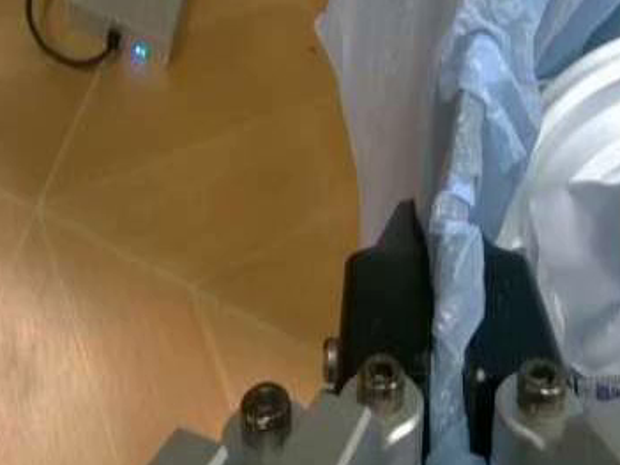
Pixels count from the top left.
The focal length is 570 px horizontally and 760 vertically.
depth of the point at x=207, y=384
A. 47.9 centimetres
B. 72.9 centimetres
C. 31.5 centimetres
B. 72.9 centimetres
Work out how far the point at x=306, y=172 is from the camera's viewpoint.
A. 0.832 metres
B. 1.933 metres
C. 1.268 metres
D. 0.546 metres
A. 0.832 metres
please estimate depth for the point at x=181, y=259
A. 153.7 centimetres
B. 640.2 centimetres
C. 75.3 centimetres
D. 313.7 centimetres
C. 75.3 centimetres
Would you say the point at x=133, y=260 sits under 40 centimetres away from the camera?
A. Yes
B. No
B. No
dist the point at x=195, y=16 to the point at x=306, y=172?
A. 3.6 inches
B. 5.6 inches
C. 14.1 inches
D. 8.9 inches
D. 8.9 inches
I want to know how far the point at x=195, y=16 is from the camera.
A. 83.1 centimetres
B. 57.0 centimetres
A. 83.1 centimetres
